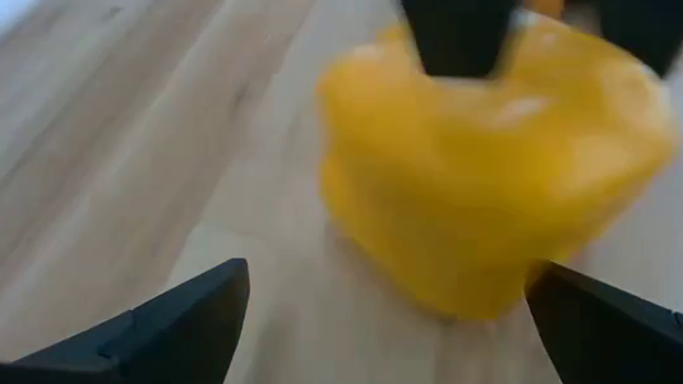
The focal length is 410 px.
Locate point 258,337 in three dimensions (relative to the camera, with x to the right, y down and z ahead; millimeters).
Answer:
(-25, 43, 122)

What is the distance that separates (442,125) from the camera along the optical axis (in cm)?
8.1

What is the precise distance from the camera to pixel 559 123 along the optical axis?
7.7 centimetres

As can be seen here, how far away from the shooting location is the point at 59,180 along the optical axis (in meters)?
0.155

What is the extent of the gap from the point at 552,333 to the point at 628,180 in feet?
0.126

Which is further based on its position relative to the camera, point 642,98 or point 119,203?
point 119,203

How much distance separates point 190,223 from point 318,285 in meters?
0.050

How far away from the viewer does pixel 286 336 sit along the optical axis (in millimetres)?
123

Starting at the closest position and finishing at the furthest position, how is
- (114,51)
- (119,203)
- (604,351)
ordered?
(604,351), (119,203), (114,51)

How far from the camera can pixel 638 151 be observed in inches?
3.03

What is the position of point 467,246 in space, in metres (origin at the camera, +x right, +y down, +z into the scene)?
(0.027, 0.012, 0.086)

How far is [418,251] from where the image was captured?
9.8 cm

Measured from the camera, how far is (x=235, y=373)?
117mm

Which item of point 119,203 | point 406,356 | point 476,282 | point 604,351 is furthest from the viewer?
point 119,203

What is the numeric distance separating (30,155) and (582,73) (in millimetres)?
186

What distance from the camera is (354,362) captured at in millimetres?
118

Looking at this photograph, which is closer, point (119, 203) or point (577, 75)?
point (577, 75)

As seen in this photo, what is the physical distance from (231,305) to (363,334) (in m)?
0.046

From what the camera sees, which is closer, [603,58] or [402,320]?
[603,58]

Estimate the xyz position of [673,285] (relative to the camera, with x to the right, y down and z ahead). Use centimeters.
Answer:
(10.9, 3.1, 12.9)

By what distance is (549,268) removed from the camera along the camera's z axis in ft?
0.314
